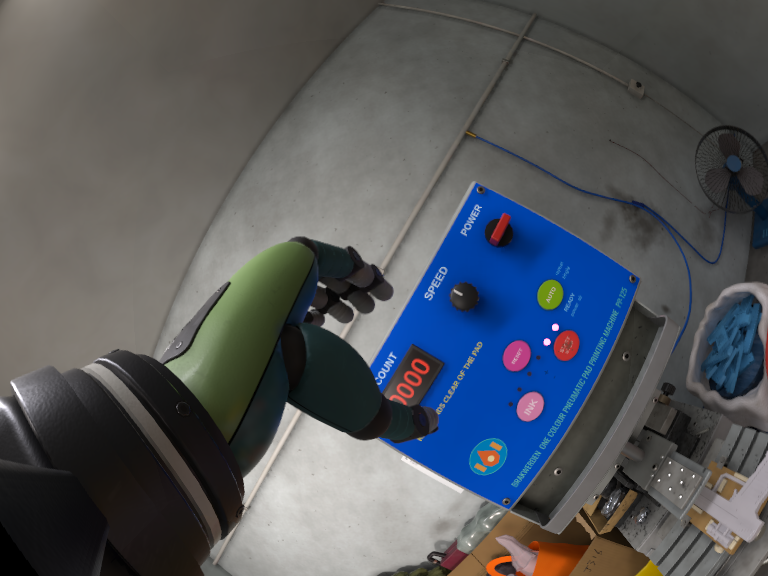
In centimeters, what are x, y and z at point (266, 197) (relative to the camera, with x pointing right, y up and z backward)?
(-59.5, 45.8, -149.9)

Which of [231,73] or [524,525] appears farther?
[231,73]

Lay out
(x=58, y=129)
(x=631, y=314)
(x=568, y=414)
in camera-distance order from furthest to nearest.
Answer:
(x=58, y=129), (x=631, y=314), (x=568, y=414)

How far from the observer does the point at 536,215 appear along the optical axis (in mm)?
346

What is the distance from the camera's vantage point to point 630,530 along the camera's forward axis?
1.299 ft

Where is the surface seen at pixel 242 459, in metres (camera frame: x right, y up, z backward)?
(-0.036, -0.044, -0.068)

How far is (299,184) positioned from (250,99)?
0.539 metres

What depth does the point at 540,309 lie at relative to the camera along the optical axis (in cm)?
33.2

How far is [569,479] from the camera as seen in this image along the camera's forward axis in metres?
0.315

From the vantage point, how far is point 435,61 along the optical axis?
1.413 meters

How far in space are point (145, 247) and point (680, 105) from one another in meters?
3.026

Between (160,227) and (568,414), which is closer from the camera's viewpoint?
(568,414)

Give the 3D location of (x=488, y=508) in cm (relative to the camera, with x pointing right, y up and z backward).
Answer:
(41.3, -87.1, -100.7)

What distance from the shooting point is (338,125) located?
147.0 centimetres

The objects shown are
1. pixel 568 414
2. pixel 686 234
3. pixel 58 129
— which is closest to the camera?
pixel 568 414

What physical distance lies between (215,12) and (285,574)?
108.96 inches

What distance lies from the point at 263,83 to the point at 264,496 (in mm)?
2099

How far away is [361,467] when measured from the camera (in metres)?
1.220

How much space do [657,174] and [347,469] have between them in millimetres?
2018

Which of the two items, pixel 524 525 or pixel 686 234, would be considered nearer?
pixel 524 525

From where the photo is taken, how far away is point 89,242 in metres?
0.927

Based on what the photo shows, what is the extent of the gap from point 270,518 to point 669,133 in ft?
9.612

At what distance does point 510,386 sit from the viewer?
1.075 feet
